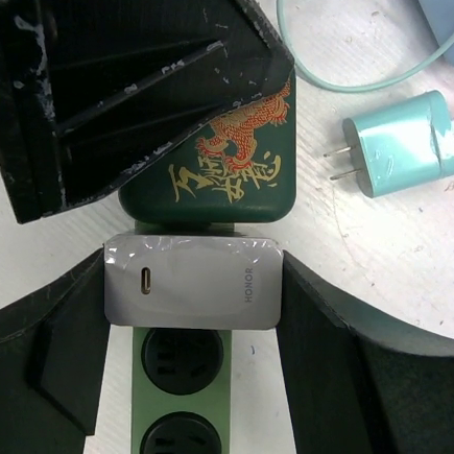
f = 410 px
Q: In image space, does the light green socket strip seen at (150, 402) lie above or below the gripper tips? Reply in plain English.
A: The light green socket strip seen at (150, 402) appears below the gripper tips in the picture.
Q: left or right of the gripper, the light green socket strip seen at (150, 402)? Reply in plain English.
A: Easy: left.
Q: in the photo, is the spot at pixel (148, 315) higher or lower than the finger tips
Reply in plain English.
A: In the photo, the spot at pixel (148, 315) appears lower than the finger tips.
